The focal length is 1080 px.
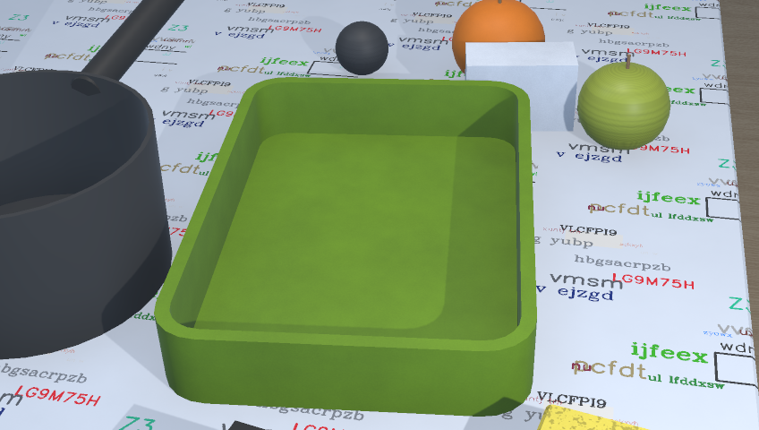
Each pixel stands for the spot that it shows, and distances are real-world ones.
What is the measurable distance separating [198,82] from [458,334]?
14.63 inches

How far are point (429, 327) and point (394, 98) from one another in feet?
0.715

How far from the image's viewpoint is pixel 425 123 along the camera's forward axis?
2.568ft

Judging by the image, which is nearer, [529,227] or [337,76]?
[529,227]

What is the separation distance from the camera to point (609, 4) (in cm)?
97.5

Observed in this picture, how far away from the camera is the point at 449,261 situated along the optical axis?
66.4 cm

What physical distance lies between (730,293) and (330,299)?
23.4 cm

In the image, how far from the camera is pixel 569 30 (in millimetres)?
935

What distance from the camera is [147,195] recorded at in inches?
24.36

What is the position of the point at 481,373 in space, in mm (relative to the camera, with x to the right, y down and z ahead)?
(51, 79, 542)

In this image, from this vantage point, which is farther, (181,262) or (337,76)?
(337,76)

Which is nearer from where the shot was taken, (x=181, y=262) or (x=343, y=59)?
(x=181, y=262)

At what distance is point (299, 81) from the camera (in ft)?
2.545

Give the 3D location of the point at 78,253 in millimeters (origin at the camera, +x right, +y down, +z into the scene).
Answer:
(-162, 21, 585)

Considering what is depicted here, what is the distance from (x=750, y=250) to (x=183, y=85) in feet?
4.595

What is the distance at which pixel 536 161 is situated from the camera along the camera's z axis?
0.761 metres

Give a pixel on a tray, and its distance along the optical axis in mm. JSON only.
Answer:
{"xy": [361, 252], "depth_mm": 674}

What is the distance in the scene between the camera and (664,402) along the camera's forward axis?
56.3 cm

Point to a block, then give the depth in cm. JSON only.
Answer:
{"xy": [533, 75], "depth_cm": 77.0}
